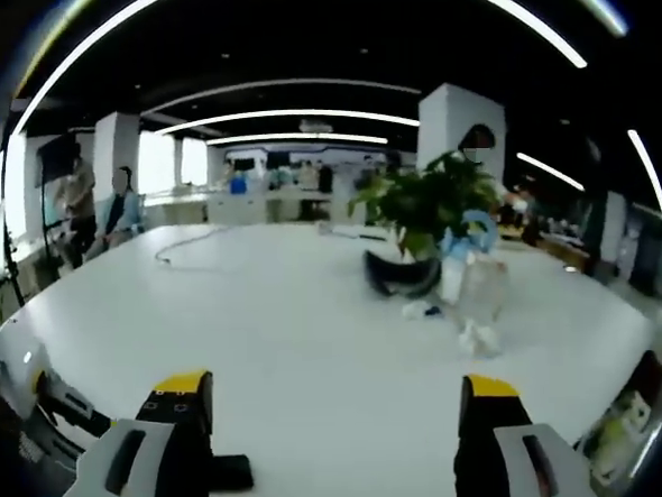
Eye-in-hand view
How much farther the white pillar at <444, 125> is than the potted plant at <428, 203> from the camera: 7ft.
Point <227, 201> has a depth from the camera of 9ft.
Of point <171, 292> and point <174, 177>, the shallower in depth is point <171, 292>.
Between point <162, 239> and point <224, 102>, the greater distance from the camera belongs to point <224, 102>.
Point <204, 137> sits 16ft from the camera.
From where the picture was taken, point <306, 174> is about 14ft away.
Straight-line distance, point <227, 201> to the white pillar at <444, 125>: 10ft.
